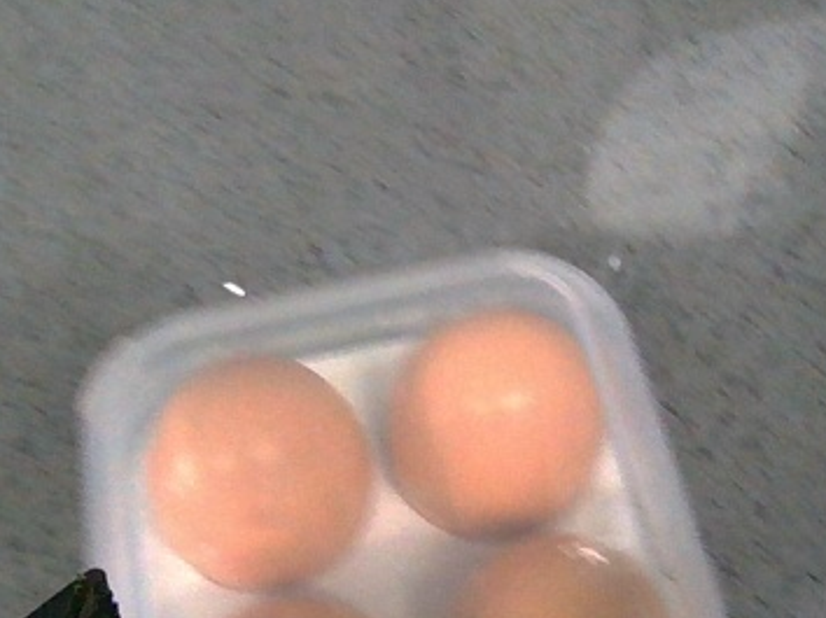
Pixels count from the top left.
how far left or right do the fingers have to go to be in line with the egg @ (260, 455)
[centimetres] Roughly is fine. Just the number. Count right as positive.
-3
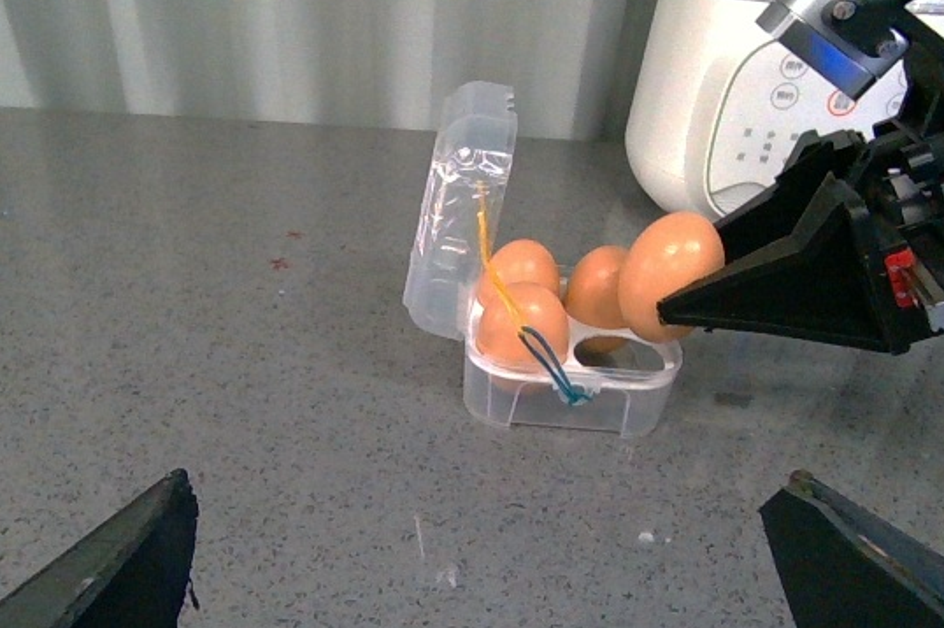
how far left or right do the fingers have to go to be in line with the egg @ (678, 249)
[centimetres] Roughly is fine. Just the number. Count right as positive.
10
